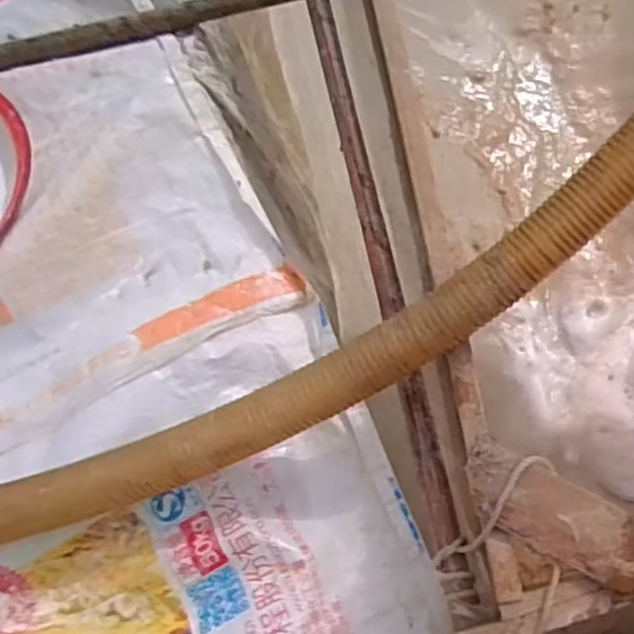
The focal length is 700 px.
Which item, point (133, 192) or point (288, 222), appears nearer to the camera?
point (133, 192)

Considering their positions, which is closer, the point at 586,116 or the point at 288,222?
the point at 586,116

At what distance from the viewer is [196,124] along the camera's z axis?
853 mm

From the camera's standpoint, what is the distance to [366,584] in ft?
2.225

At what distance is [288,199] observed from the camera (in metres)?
1.085

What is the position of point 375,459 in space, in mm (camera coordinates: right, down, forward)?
(65, 145, 703)

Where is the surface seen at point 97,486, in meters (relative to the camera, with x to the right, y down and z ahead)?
(-0.178, 0.147, 0.643)

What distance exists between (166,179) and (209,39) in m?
0.256

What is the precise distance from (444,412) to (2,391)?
1.504 ft

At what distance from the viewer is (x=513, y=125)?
0.807 m

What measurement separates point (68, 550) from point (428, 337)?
40.0 cm

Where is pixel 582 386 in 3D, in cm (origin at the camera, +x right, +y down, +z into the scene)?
(27.9, 7.3, 68.3)

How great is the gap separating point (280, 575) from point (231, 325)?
0.256 meters

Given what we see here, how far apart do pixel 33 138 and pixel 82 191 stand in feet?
0.404

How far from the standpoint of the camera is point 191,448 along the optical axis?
62.7 centimetres

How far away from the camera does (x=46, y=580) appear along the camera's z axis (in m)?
0.706

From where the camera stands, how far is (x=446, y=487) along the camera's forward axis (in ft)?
2.077

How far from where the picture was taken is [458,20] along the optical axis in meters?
0.858

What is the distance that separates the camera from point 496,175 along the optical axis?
2.558ft

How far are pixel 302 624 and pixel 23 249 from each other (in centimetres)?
47.8
